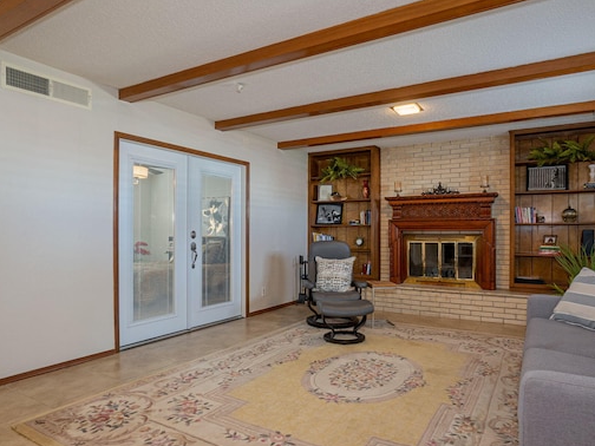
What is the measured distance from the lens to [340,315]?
378 cm

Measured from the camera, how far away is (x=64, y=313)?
3.31 metres

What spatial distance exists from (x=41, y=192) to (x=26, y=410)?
1.61 m

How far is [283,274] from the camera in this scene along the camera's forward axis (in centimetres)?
583

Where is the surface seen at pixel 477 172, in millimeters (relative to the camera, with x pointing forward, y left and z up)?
(5261, -2526, 700)

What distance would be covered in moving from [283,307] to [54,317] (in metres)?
3.08

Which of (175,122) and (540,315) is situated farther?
(175,122)

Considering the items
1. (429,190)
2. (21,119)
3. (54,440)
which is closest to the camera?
(54,440)

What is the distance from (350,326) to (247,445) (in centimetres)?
220

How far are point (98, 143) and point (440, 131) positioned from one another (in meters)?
3.84

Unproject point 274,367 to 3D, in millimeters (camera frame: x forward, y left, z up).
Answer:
(3162, 183, -1194)

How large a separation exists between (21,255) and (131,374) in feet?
4.07

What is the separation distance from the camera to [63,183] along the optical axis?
10.9ft

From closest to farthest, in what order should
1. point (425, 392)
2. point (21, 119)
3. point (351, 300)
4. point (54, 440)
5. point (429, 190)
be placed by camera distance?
point (54, 440) → point (425, 392) → point (21, 119) → point (351, 300) → point (429, 190)

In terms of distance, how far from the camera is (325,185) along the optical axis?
6.44 m

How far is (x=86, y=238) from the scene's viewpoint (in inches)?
137

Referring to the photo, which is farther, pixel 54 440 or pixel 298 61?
pixel 298 61

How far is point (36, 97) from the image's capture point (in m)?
3.19

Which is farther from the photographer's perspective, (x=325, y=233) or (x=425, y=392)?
(x=325, y=233)

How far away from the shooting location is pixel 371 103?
3.70 metres

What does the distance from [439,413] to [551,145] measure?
398 centimetres

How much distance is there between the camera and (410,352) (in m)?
3.49

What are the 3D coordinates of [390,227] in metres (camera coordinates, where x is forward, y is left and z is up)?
(5.74, -1.41, -0.06)
